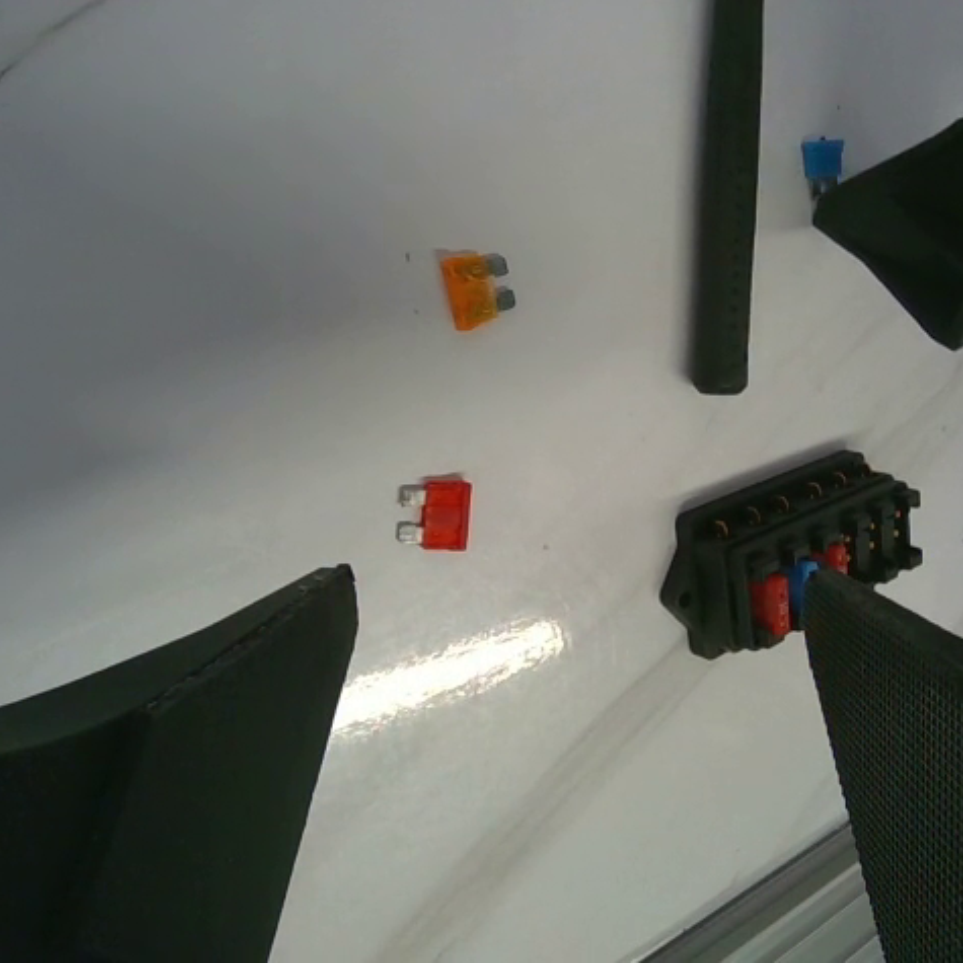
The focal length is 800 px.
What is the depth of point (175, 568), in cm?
18.0
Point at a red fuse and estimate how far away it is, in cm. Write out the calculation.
Location: (440, 528)
Endpoints: (432, 547), (436, 480)
Size in the image = sqrt((436 - 432)^2 + (547 - 480)^2) = 67 px
Actual size: about 1.8 cm
Depth = focal length * actual size / size in the image = 800 * 1.8 / 67 = 21.5 cm
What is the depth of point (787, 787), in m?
0.325
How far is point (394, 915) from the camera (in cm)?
22.6
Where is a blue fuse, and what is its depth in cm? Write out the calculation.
Location: (824, 153)
Endpoints: (822, 136), (828, 189)
Size in the image = sqrt((828 - 822)^2 + (189 - 136)^2) = 53 px
Actual size: about 1.8 cm
Depth = focal length * actual size / size in the image = 800 * 1.8 / 53 = 27.2 cm
